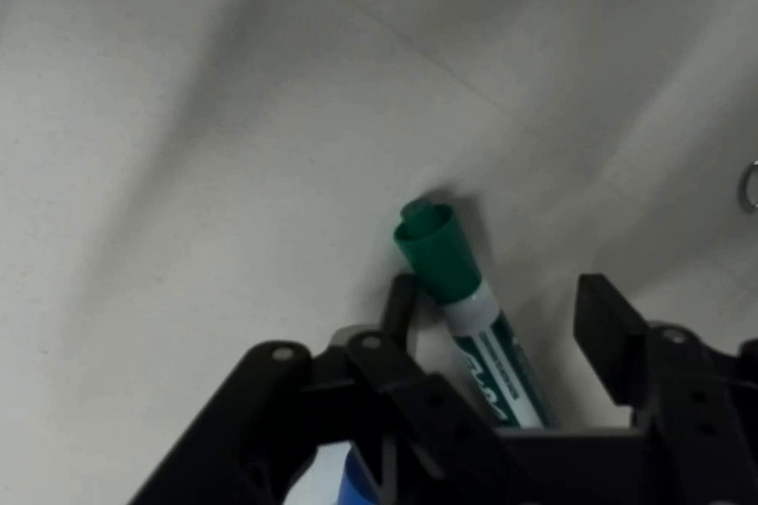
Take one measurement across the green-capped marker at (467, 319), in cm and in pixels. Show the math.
Real size ≈ 1.6 cm
Edges: (448, 329), (498, 305)
Apparent size = √((498 − 448)² + (329 − 305)²) = 55 px
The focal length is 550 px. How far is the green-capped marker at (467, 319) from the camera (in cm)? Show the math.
Distance = focal length × real size / apparent size = 550 × 1.6 / 55 = 16.0 cm
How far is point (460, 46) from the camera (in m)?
0.14
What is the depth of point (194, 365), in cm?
16.4
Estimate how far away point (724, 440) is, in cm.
8.5
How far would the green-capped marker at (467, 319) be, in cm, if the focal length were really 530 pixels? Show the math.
Distance = focal length × real size / apparent size = 530 × 1.6 / 55 = 15.4 cm
